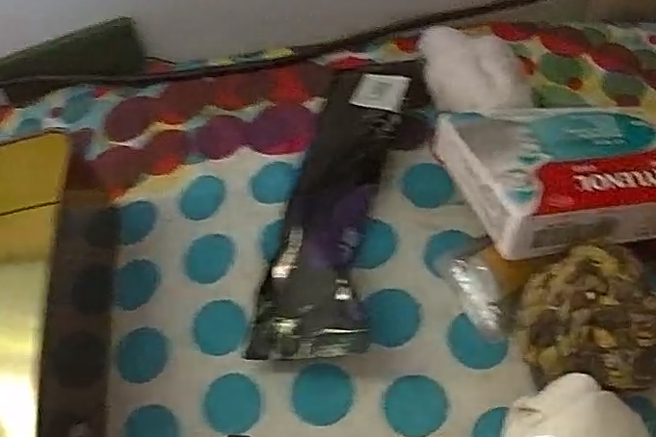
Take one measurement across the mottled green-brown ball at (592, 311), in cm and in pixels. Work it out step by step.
True span ≈ 4.2 cm
Opposite edges: (585, 373), (601, 242)
Apparent span = sqrt((601 - 585)^2 + (373 - 242)^2) = 132 px
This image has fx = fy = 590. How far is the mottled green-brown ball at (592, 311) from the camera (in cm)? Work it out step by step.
Distance = focal length * true span / apparent span = 590 * 4.2 / 132 = 18.8 cm
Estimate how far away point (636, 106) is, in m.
0.275
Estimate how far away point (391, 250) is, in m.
0.242
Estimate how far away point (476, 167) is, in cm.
20.4
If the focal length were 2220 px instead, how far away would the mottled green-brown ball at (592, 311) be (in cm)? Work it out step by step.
Distance = focal length * true span / apparent span = 2220 * 4.2 / 132 = 70.6 cm
